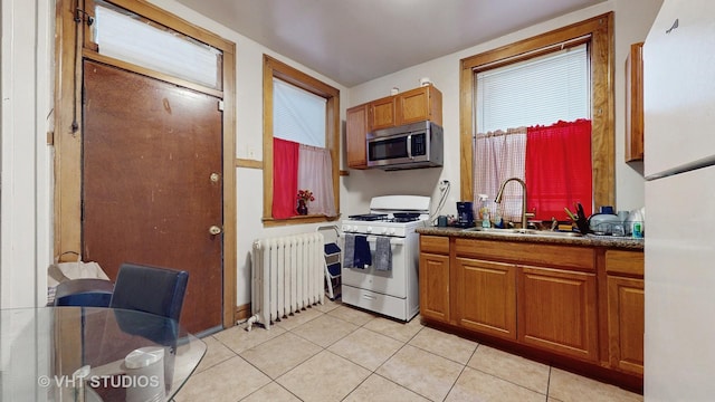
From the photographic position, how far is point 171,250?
6.66 ft

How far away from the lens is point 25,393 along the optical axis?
2.53 feet

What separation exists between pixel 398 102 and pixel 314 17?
3.71 feet

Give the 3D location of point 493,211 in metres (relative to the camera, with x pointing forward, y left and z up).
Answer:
(2.55, -1.31, -0.10)

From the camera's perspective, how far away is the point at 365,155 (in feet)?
10.1

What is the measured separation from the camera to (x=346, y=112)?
334 cm

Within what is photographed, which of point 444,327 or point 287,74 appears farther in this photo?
point 287,74

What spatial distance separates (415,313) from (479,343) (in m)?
0.62

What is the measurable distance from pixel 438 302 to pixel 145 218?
2366 mm

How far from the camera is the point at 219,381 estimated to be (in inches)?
64.6

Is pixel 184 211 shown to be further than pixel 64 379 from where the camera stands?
Yes

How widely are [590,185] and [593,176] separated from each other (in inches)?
2.9

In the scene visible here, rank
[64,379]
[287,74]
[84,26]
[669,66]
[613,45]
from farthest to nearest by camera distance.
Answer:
[287,74] → [613,45] → [84,26] → [64,379] → [669,66]

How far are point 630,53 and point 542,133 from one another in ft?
2.32

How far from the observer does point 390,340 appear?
2.14 metres

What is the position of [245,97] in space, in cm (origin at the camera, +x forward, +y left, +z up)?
(251, 107, 98)

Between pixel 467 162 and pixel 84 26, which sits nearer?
pixel 84 26

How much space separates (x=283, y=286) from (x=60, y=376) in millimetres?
1663

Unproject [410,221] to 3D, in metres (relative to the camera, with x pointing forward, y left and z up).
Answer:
(2.61, -0.52, -0.20)

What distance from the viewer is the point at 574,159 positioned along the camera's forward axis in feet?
7.18

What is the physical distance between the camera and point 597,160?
6.91 feet

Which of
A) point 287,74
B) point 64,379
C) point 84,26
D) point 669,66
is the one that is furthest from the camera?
point 287,74

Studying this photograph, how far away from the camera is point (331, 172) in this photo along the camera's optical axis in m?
3.44
